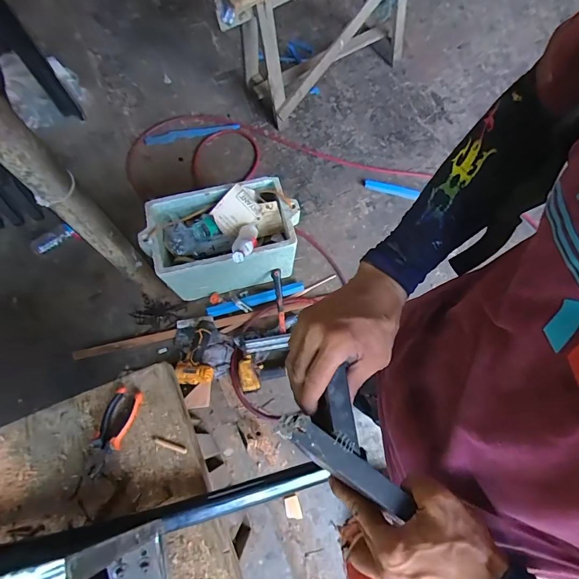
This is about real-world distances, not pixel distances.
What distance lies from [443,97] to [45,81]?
5.350ft

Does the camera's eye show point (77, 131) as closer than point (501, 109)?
No

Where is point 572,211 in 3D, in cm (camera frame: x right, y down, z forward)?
(15.3, -4.2, 19.9)

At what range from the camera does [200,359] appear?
3.886 feet

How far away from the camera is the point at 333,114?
1557 millimetres

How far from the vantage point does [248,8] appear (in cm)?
113.4

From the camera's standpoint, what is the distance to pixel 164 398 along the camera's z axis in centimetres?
67.0

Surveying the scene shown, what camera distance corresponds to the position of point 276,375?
1.185 meters

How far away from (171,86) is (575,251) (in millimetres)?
1848

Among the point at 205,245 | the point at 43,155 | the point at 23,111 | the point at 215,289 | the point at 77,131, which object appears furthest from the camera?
the point at 77,131

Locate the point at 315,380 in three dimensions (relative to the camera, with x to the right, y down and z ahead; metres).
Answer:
(0.023, 0.083, 0.338)

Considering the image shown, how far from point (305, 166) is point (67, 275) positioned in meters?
0.980

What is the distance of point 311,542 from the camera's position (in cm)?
109.6

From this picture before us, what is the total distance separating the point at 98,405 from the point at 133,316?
0.628 metres

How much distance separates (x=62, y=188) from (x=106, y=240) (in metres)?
0.188

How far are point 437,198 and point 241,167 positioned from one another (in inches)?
49.95

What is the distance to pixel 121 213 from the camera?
125.3cm

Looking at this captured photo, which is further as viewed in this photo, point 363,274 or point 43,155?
point 43,155

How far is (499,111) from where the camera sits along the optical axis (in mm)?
342

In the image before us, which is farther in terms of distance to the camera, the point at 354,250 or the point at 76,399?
the point at 354,250

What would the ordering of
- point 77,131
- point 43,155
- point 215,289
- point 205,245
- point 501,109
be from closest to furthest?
point 501,109 → point 43,155 → point 205,245 → point 215,289 → point 77,131

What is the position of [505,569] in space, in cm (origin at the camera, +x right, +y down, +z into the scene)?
(16.3, 21.2, 27.8)

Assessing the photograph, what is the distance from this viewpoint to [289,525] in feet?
3.596
